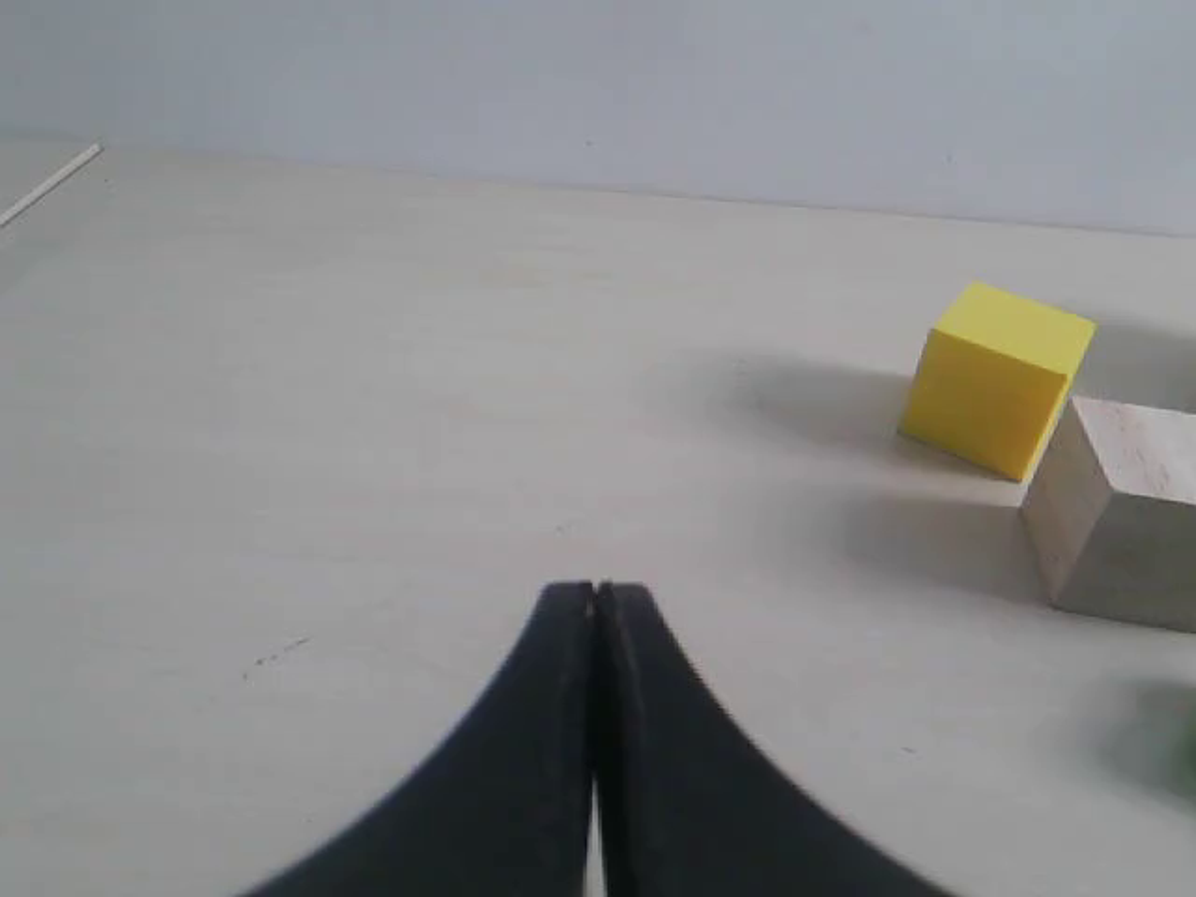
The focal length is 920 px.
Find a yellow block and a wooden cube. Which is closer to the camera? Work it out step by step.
Yellow block: pixel (996, 382), depth ≈ 40.9 cm
Wooden cube: pixel (1122, 514), depth ≈ 33.2 cm
Depths: 33.2 < 40.9
Closer: wooden cube
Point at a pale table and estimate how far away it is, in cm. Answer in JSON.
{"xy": [372, 468], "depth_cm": 40.1}
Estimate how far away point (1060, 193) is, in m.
0.652
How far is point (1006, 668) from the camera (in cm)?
33.7
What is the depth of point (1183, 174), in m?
0.640
